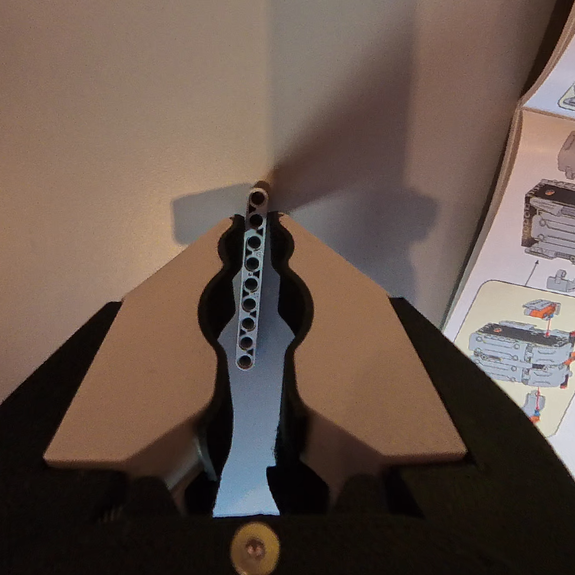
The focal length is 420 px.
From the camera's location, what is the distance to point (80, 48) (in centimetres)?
13.2

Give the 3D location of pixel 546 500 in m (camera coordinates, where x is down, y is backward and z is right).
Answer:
(0.029, -0.064, 0.035)

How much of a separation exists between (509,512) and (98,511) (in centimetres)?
5.6

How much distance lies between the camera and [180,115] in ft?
0.467

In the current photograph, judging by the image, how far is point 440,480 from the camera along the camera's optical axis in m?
0.065

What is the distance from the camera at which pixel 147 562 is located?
2.00 inches

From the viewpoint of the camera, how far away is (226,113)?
143mm

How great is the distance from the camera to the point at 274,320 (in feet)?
0.564

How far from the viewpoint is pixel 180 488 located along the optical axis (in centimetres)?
7.5

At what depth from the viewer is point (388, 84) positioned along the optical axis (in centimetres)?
14.5

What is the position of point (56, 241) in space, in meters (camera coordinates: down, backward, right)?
(-0.018, -0.154, -0.088)

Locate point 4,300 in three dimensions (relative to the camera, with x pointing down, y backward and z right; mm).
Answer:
(4, -159, -111)

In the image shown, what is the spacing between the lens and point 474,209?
0.163 m
